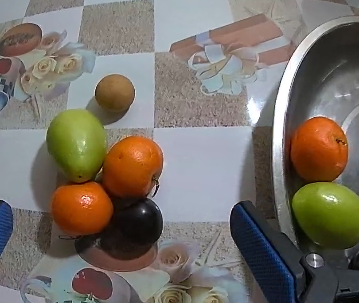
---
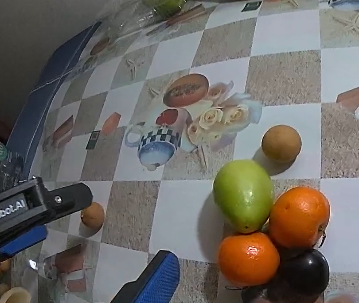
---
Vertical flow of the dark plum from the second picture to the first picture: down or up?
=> up
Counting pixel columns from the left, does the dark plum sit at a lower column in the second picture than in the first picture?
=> no
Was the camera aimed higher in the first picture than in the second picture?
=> no
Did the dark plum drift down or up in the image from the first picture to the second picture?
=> down
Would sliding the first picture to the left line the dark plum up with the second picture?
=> no
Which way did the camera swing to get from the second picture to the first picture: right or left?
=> right
